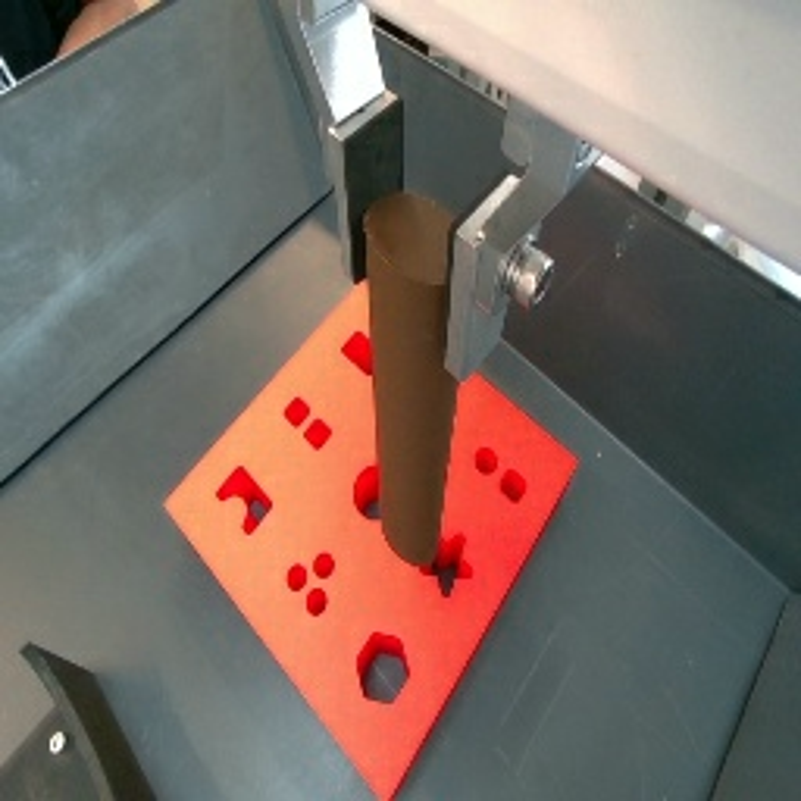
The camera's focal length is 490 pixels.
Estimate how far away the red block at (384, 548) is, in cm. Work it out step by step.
Physical size ≈ 22.8 cm
Opposite edges: (236, 422), (484, 633)
Apparent size = √((484 - 236)² + (633 - 422)²) = 326 px
Distance from the camera = focal length · physical size / apparent size = 490 · 22.8 / 326 = 34.3 cm
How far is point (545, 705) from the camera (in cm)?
35.3
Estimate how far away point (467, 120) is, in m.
0.439
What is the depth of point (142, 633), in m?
0.381
